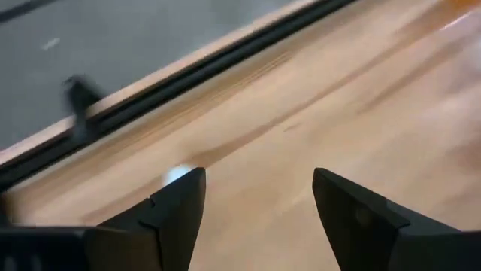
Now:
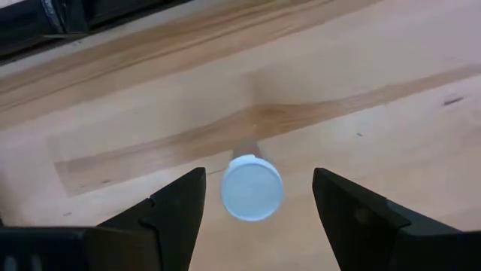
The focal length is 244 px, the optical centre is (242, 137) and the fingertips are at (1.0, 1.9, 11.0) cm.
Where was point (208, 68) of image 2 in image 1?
[159, 143]
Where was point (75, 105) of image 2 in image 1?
[89, 179]
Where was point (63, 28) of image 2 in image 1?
[85, 137]
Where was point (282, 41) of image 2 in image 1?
[196, 120]
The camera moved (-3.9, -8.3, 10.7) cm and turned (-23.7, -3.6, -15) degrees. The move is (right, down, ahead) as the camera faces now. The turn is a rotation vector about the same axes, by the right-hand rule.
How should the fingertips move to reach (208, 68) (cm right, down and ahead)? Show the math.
Same point in image 1: (159, 143)
Lens distortion: small
With the camera's turn undone = (159, 143) rotated by (23.7, 3.6, 15) degrees = (184, 17)
Disparity in y = 17 − 68 = -51 px
Pixels from centre = 17 − 137 = -120 px
Depth = (focal length × move down − pixels from centre × move ahead) / disparity = (244 × (-8.3) − (-120) × 10.7) / (-51) = (-2025.2 − (-1284)) / (-51) = -741.2 / (-51) = 14.5 cm
Right of the camera = (x − centre x) × depth / focal length = (208 − 242) × 14.5 / 244 = -2.0 cm
Down from the camera = (y − centre y) × depth / focal length = (68 − 137) × 14.5 / 244 = -4.1 cm
From the fingertips = (right, down, depth) − fingertips = (-2.0, -4.1, 14.5) − (1.0, 1.9, 11.0) = (-3.0, -6.0, 3.5) cm
Is that point where the fingertips would close? no
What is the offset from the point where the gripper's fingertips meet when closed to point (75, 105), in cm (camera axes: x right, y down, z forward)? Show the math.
Same point in image 1: (89, 179)
Lens distortion: small
With the camera's turn undone = (89, 179) rotated by (23.7, 3.6, 15) degrees = (111, 38)
Disparity in y = 38 − 105 = -67 px
Pixels from centre = 38 − 137 = -99 px
Depth = (focal length × move down − pixels from centre × move ahead) / disparity = (244 × (-8.3) − (-99) × 10.7) / (-67) = (-2025.2 − (-1059.3)) / (-67) = -965.9 / (-67) = 14.4 cm
Right of the camera = (x − centre x) × depth / focal length = (75 − 242) × 14.4 / 244 = -9.9 cm
Down from the camera = (y − centre y) × depth / focal length = (105 − 137) × 14.4 / 244 = -1.9 cm
From the fingertips = (right, down, depth) − fingertips = (-9.9, -1.9, 14.4) − (1.0, 1.9, 11.0) = (-10.9, -3.8, 3.4) cm
Is that point where the fingertips would close? no
